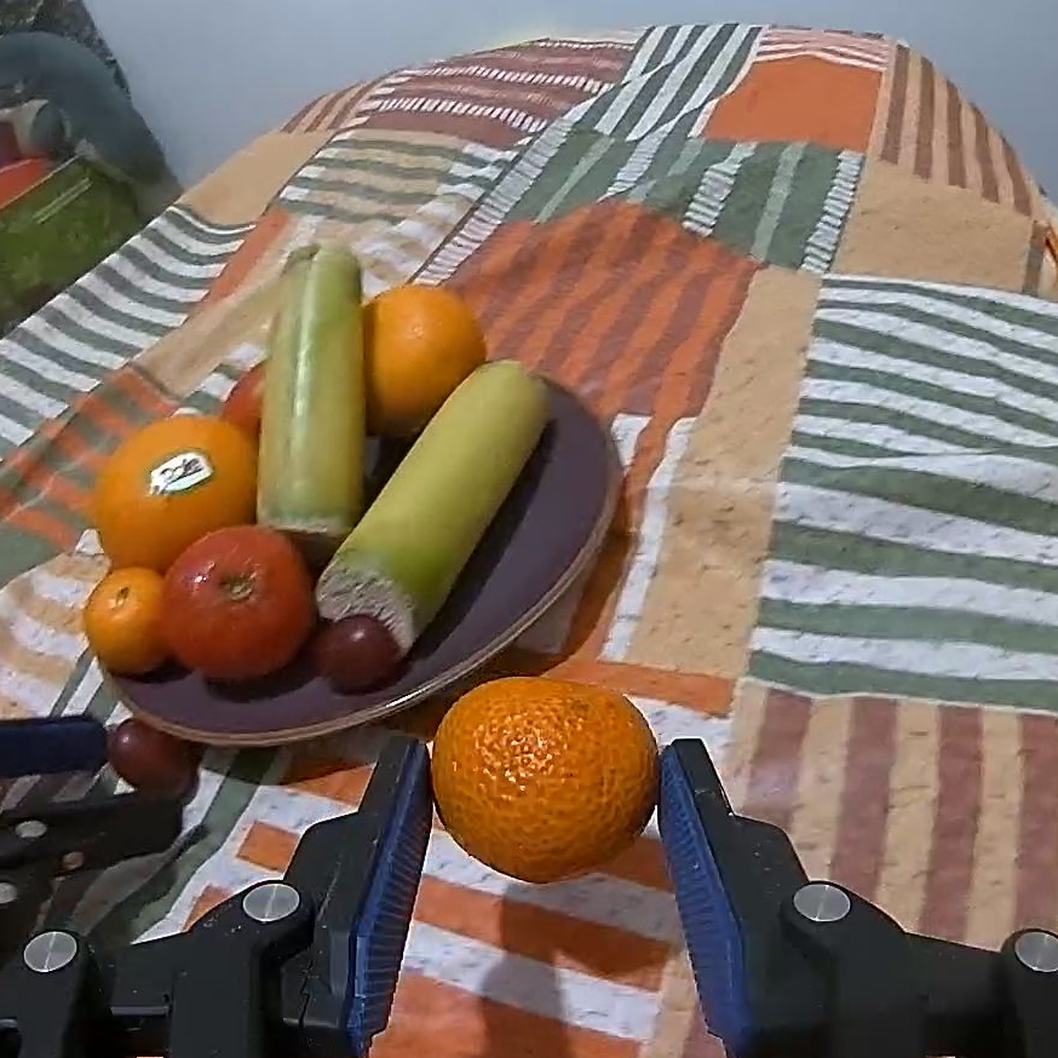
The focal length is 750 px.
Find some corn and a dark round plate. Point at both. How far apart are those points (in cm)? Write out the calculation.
Corn: at (401, 562), depth ≈ 19.5 cm
Dark round plate: at (548, 529), depth ≈ 22.5 cm
Offset in the image plane ≈ 4.1 cm
Depth offset = 22.5 − 19.5 = 3.0 cm
Distance = √(offset in the image plane² + depth offset²) = √(4.1² + 3.0²) = 5.1 cm
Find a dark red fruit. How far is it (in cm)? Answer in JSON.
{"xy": [354, 649], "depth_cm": 19.1}
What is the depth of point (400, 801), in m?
0.100
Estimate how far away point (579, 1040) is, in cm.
13.9
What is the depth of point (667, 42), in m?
0.528
